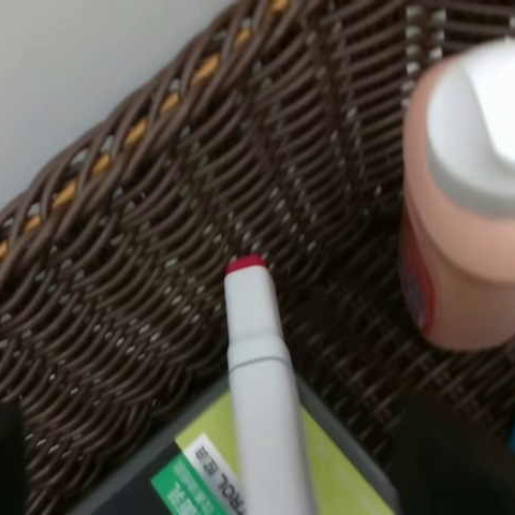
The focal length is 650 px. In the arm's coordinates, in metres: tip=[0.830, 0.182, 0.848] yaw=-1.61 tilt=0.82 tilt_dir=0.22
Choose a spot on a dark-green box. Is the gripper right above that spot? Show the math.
Dark-green box: at (212, 472)
Spot straight below the gripper: (235, 435)
Error right in the image: about -0.014 m
Error up in the image: about -0.006 m
Image right, in the arm's axes = (cos(yaw), sin(yaw)) = (cos(-1.61), sin(-1.61)) = (-0.039, -0.999)
Image up, in the arm's axes = (-sin(yaw), cos(yaw)) = (0.999, -0.039)
Move = error right * image right + error up * image up = -0.014 * (-0.039, -0.999) + (-0.006) * (0.999, -0.039) = (-0.005, 0.014) m
Target = tip + move = (0.830, 0.182) + (-0.005, 0.014) = (0.825, 0.196) m
Length of the move = sqrt((-0.005)^2 + 0.014^2) = 0.015 m
Lined up (within 0.02 m)? 0.015 < 0.02, so yes
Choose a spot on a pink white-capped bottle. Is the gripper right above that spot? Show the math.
Pink white-capped bottle: at (465, 194)
Spot straight below the gripper: (235, 435)
Error right in the image: about 0.049 m
Error up in the image: about 0.034 m
Image right, in the arm's axes = (cos(yaw), sin(yaw)) = (cos(-1.61), sin(-1.61)) = (-0.039, -0.999)
Image up, in the arm's axes = (-sin(yaw), cos(yaw)) = (0.999, -0.039)
Move = error right * image right + error up * image up = 0.049 * (-0.039, -0.999) + 0.034 * (0.999, -0.039) = (0.032, -0.050) m
Target = tip + move = (0.830, 0.182) + (0.032, -0.050) = (0.862, 0.132) m
Length of the move = sqrt(0.032^2 + (-0.050)^2) = 0.059 m
Lined up (within 0.02 m)? 0.059 >= 0.02, so no
